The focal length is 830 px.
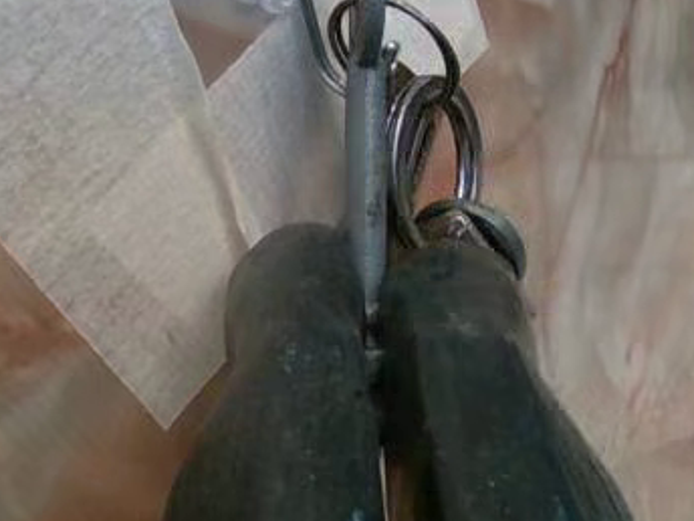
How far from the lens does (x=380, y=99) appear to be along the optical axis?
0.375ft

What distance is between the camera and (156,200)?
10.2cm

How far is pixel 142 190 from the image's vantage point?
0.10 metres

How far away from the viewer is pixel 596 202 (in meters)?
0.24

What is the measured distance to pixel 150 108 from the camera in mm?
99

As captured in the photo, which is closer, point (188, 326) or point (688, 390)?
point (188, 326)

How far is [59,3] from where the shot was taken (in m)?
0.09

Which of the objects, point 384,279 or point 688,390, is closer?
point 384,279

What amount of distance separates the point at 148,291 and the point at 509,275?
4.5 cm

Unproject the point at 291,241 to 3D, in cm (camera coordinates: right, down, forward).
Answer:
(-0.7, -0.2, 10.3)

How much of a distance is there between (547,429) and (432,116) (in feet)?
0.22

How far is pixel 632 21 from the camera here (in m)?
0.25

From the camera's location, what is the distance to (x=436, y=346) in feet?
0.24

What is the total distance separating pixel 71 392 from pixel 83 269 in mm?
15

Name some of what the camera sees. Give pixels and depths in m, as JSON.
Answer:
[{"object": "keys", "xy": [400, 108], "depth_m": 0.117}]

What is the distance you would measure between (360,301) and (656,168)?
0.22 metres

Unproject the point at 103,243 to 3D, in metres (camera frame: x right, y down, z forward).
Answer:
(-0.029, -0.002, 0.097)

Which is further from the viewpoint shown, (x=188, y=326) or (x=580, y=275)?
(x=580, y=275)
